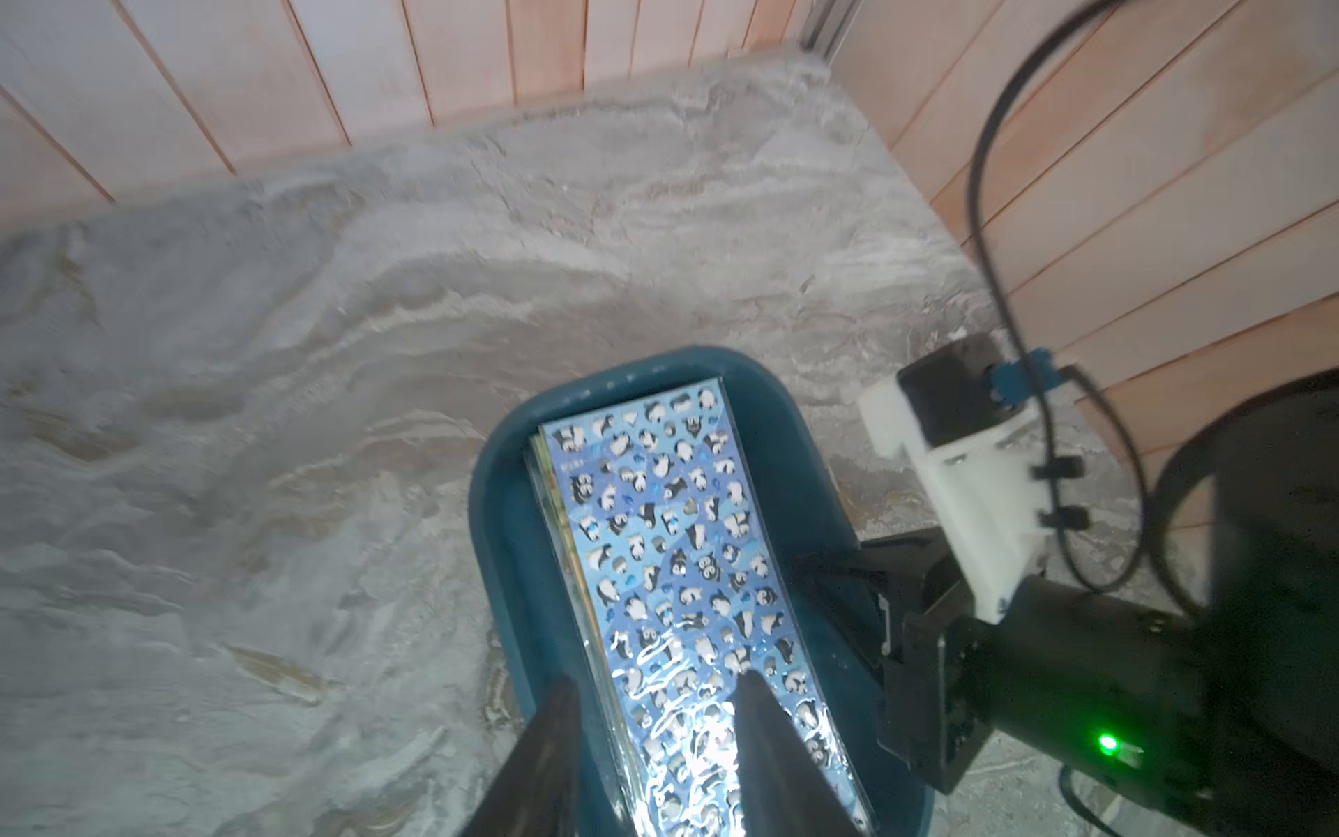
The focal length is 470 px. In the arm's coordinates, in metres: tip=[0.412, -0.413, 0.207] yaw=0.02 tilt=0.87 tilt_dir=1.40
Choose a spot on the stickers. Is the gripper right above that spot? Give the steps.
Stickers: pixel (667, 549)
Where the gripper would land: (596, 658)
Offset right in the picture ≈ 0.031 m
Offset up in the picture ≈ 0.044 m
Picture right, in the arm's axes = (cos(yaw), sin(yaw)) = (cos(0.02), sin(0.02)) = (1.000, 0.020)
Picture up, in the arm's axes = (-sin(yaw), cos(yaw)) = (-0.020, 1.000)
Move = offset right * picture right + offset up * picture up = 0.031 * (1.000, 0.020) + 0.044 * (-0.020, 1.000) = (0.030, 0.045) m
Goal = tip + move = (0.412, -0.413) + (0.030, 0.045) = (0.442, -0.368) m
Length of the move = sqrt(0.030^2 + 0.045^2) = 0.054 m
Lined up (within 0.02 m)? 0.054 >= 0.02, so no
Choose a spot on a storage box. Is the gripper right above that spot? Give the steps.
Storage box: pixel (501, 508)
Where the gripper would land: (596, 658)
Offset right in the picture ≈ -0.048 m
Offset up in the picture ≈ 0.059 m
Picture right, in the arm's axes = (cos(yaw), sin(yaw)) = (cos(0.02), sin(0.02)) = (1.000, 0.020)
Picture up, in the arm's axes = (-sin(yaw), cos(yaw)) = (-0.020, 1.000)
Move = offset right * picture right + offset up * picture up = -0.048 * (1.000, 0.020) + 0.059 * (-0.020, 1.000) = (-0.049, 0.058) m
Goal = tip + move = (0.412, -0.413) + (-0.049, 0.058) = (0.363, -0.355) m
Length of the move = sqrt((-0.049)^2 + 0.058^2) = 0.076 m
Lined up (within 0.02 m)? 0.076 >= 0.02, so no
